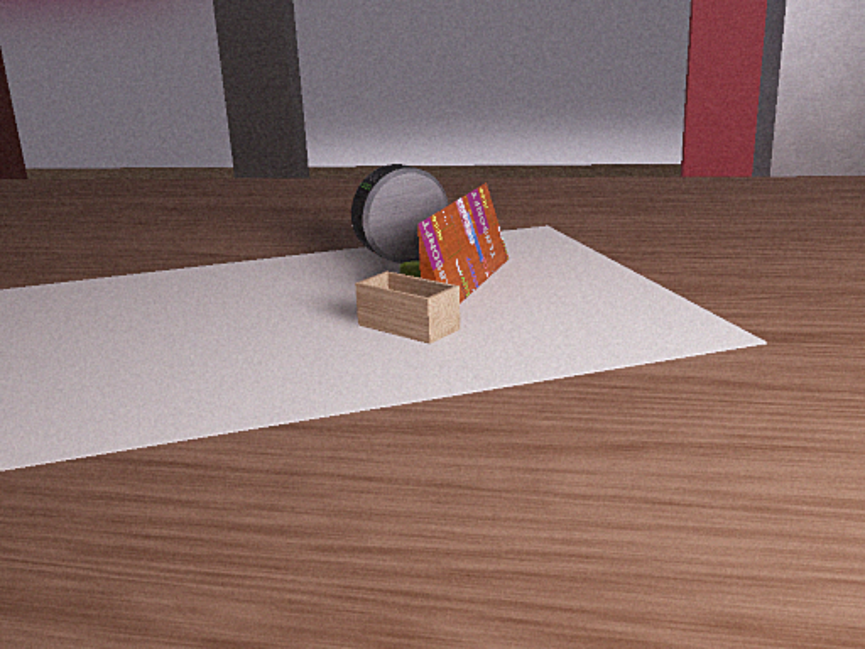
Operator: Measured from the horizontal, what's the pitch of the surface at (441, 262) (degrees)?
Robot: ~74 deg
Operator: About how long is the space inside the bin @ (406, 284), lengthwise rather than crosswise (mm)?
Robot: ~63 mm
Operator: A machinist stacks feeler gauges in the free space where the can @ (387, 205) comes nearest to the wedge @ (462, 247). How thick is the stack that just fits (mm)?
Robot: ~36 mm
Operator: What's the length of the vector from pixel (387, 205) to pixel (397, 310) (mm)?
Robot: ~177 mm
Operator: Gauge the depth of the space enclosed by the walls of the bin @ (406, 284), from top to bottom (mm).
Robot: ~30 mm
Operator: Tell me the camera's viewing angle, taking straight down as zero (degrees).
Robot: ~70 deg
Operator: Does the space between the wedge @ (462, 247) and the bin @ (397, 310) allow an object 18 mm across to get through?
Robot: no
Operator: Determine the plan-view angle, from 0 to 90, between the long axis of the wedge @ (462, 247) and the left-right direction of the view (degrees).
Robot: ~68 deg
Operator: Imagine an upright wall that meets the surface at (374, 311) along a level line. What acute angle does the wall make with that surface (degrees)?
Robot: ~0 deg
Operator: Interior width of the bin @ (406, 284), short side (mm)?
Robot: ~29 mm
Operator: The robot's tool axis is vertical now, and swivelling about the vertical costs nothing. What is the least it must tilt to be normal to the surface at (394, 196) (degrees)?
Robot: ~90 deg
